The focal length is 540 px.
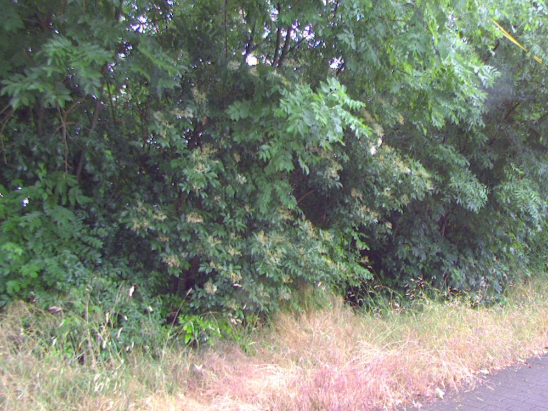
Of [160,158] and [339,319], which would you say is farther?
[339,319]

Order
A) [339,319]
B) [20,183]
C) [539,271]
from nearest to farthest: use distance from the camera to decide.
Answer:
[20,183], [339,319], [539,271]

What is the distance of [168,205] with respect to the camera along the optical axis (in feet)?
15.4

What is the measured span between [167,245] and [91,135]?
1.07 metres

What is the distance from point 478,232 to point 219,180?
225 inches

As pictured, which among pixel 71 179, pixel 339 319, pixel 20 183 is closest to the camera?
pixel 20 183

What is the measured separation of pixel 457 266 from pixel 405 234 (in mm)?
912

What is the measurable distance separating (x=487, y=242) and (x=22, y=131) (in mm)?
7042

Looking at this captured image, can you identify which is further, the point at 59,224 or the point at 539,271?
the point at 539,271

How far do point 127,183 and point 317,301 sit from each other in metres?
2.60

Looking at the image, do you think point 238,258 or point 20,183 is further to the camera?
point 238,258

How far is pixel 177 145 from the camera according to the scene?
437 cm

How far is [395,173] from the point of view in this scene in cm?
658

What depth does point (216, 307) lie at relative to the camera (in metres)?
5.18

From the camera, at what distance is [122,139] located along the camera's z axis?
186 inches

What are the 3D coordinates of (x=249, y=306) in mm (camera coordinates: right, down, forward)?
(-233, 932, 5163)

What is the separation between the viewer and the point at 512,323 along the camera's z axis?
664 centimetres

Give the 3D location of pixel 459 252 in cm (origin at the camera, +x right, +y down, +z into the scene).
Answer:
(296, 72, 874)

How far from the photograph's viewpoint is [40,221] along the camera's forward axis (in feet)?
14.0

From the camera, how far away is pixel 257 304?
5110mm

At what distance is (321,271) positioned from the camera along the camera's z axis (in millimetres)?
5457

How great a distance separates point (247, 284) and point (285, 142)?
1.58 meters

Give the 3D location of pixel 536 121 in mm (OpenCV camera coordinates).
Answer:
(3798, -1162, 8022)
